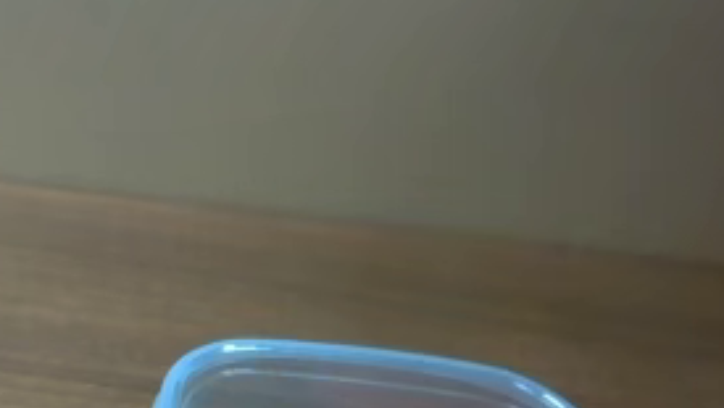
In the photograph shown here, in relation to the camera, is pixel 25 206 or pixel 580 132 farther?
pixel 580 132

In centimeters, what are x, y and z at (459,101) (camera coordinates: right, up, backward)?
(6.4, 7.2, -63.0)

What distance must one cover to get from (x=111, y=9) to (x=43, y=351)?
25.7 centimetres

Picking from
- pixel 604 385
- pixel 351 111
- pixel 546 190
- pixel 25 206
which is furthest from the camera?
pixel 546 190

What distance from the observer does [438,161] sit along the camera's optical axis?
646 millimetres

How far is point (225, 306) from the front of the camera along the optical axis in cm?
50.3

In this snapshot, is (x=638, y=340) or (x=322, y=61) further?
(x=322, y=61)

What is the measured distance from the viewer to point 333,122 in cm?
62.3

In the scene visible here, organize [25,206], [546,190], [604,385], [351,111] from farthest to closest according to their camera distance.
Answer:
[546,190]
[351,111]
[25,206]
[604,385]

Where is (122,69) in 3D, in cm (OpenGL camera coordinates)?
(-16.7, 9.5, -58.5)

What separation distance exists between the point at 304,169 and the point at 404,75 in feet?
0.317

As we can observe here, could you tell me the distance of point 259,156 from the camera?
625mm

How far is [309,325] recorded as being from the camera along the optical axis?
505mm

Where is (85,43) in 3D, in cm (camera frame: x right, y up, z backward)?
(-19.1, 11.3, -57.3)

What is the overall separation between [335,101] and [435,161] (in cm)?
8.7

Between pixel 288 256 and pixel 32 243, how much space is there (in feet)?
0.557

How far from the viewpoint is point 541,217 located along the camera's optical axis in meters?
0.675

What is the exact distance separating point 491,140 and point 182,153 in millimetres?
220

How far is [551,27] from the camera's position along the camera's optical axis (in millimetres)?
618

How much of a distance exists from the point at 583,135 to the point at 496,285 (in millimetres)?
132

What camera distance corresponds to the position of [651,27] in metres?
0.628

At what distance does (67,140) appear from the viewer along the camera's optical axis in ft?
1.965

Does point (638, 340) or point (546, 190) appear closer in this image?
point (638, 340)
